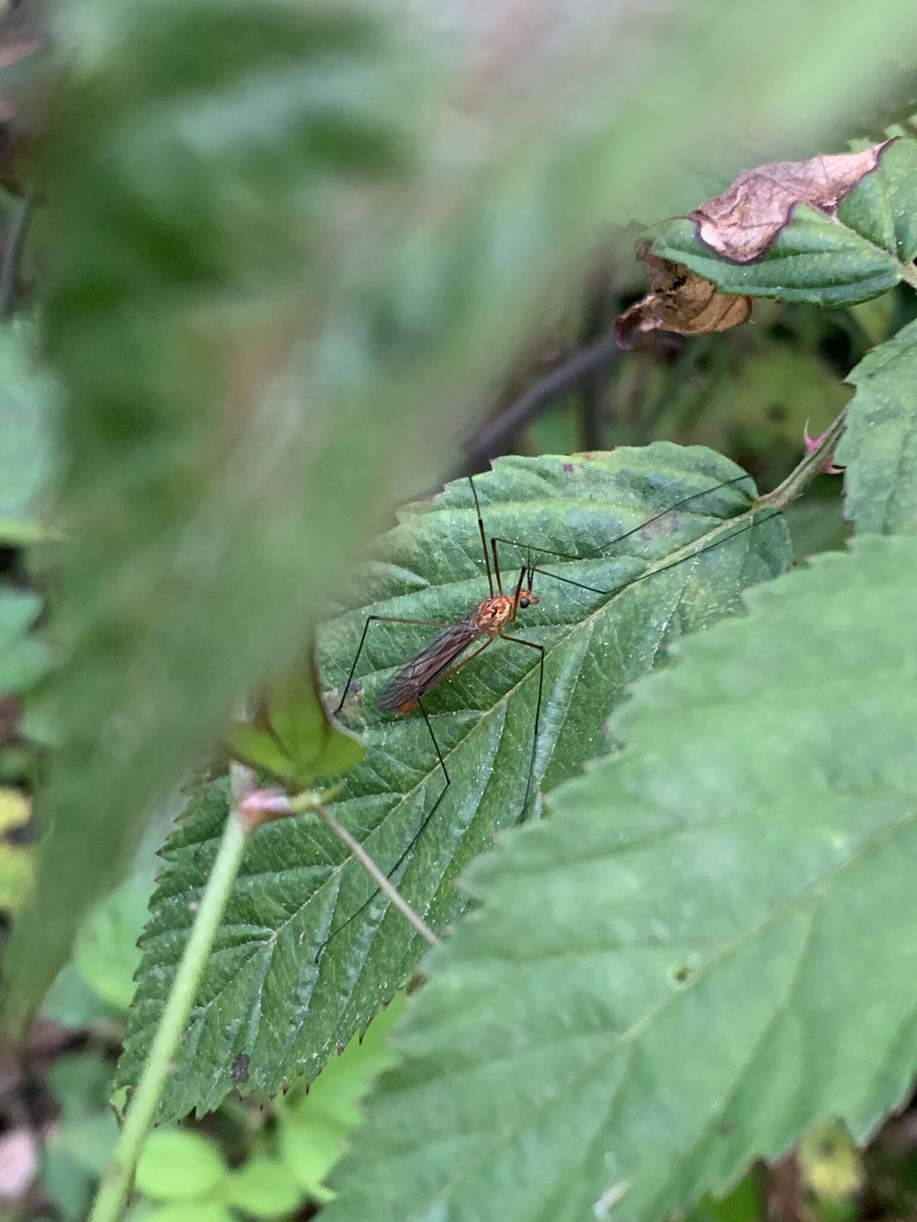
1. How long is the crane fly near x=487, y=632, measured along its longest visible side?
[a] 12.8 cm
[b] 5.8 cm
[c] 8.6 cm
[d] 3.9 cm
[b] 5.8 cm
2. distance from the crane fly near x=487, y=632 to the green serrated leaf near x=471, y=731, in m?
0.011 m
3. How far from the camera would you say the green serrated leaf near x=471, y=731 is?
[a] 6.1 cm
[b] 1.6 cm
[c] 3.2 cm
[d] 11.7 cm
[d] 11.7 cm
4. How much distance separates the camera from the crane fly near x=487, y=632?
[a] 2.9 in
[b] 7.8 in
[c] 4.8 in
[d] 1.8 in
[c] 4.8 in
